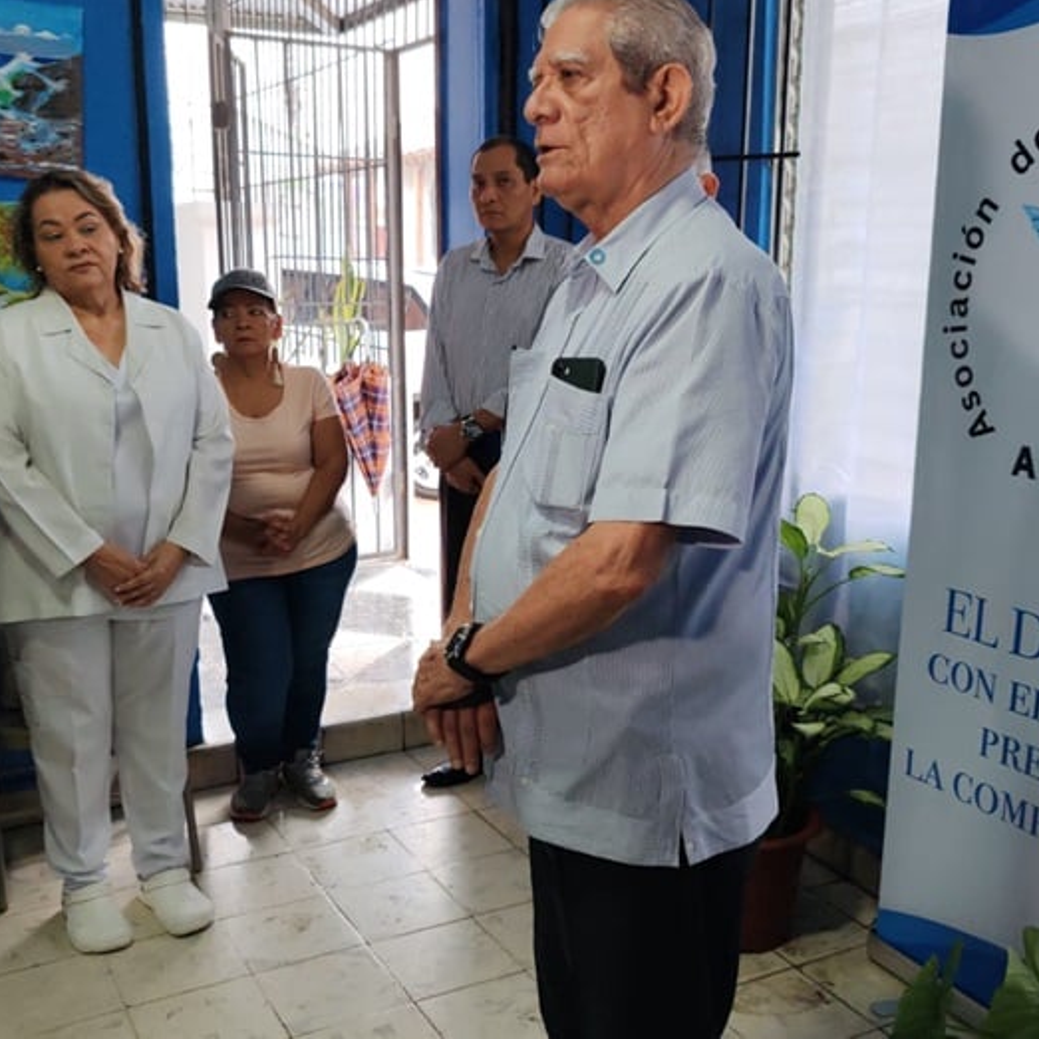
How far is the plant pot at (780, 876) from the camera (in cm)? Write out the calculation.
Edges: (809, 815), (777, 948)
Real size ~ 28.4 cm
Size in pixels = sqrt((809 - 777)**2 + (948 - 815)**2) = 137 px
Focal length ~ 1170 px
Depth = focal length * real size / size in pixels = 1170 * 28.4 / 137 = 242.5 cm
